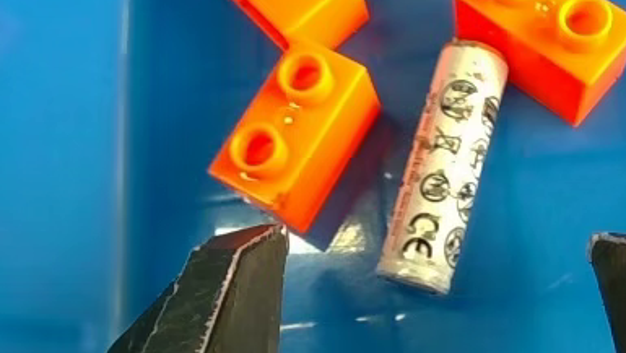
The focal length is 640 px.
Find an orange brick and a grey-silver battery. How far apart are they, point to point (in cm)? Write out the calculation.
Orange brick: pixel (563, 39), depth ≈ 12.4 cm
Grey-silver battery: pixel (459, 117), depth ≈ 13.0 cm
Offset in the image plane ≈ 2.4 cm
Depth offset = 13.0 − 12.4 = 0.6 cm
Straight-line distance = √(offset in the image plane² + depth offset²) = √(2.4² + 0.6²) = 2.5 cm
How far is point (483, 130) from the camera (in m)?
0.132
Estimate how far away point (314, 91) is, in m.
0.124
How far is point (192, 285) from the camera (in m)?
0.077
